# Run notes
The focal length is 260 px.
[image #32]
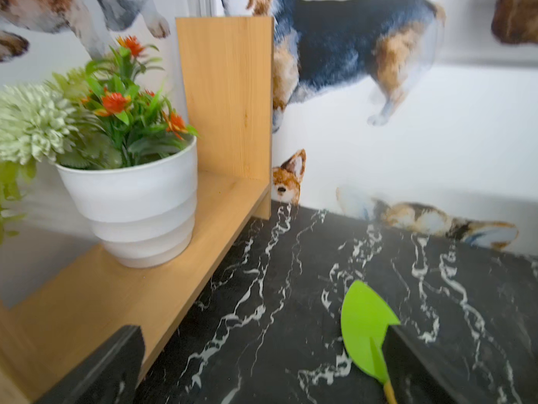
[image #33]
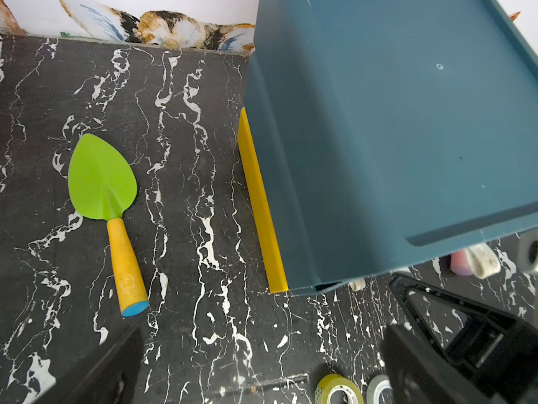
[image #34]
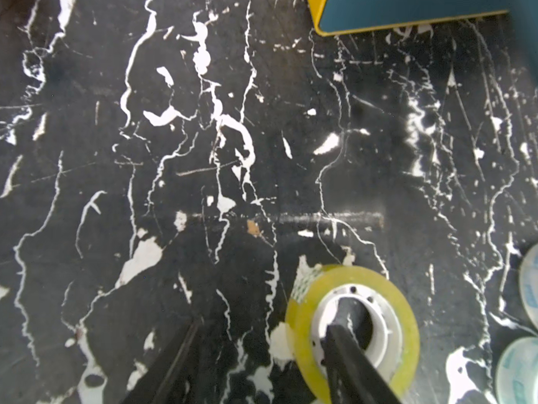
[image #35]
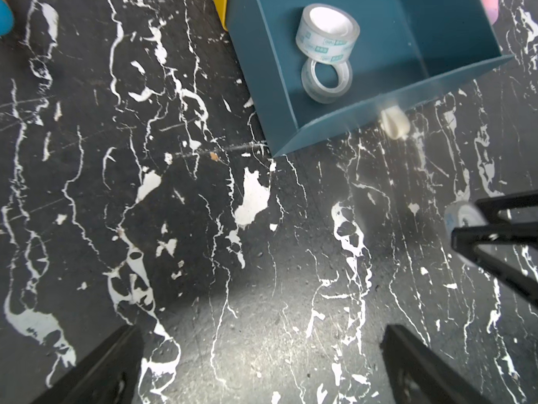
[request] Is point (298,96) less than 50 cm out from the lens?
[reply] yes
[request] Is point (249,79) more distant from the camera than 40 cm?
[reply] no
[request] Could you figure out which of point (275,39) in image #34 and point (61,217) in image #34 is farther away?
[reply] point (275,39) in image #34
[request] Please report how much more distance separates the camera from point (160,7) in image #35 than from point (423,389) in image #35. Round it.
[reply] 12 cm
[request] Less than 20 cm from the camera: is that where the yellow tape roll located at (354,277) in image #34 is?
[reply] yes
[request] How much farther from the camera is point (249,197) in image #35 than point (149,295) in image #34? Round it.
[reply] 9 cm
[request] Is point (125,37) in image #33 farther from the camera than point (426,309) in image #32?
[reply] yes
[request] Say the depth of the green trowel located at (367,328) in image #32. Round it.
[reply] 30 cm
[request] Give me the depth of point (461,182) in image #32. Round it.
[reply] 43 cm
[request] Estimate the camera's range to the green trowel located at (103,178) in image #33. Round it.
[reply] 31 cm
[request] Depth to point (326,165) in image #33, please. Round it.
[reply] 14 cm
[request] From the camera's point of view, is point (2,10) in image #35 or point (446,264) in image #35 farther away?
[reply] point (446,264) in image #35
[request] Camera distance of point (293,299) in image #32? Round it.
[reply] 34 cm
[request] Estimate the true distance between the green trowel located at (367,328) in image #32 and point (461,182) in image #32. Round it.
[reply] 29 cm
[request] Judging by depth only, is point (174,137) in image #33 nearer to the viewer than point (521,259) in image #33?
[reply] no
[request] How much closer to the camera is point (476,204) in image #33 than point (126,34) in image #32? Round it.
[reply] 16 cm
